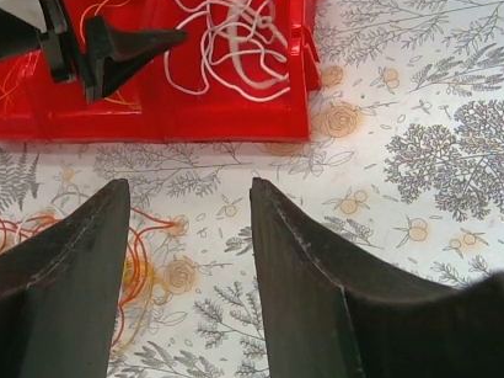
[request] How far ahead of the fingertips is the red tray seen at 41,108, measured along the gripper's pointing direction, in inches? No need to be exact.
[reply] 8 inches.
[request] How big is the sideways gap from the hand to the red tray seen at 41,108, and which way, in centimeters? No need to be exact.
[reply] Left by 14 centimeters.
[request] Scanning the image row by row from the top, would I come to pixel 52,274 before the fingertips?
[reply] No.
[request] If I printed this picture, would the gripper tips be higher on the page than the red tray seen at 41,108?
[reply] No.
